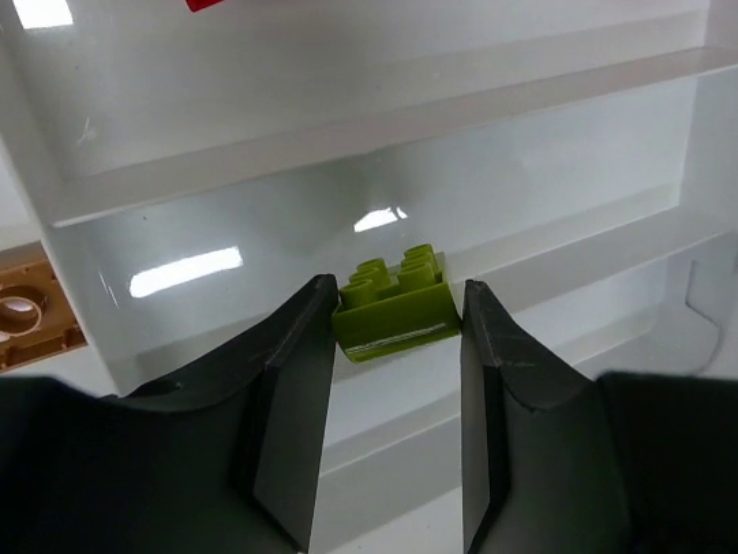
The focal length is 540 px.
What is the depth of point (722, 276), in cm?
26.8
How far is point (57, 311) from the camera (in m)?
0.160
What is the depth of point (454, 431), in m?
0.268
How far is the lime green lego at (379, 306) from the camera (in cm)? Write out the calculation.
Real size ≈ 3.0 cm
Endpoints: (333, 320), (447, 287)
Size in pixels = sqrt((447 - 333)^2 + (320 - 287)^2) = 119 px
Distance = focal length * real size / size in pixels = 540 * 3.0 / 119 = 13.6 cm
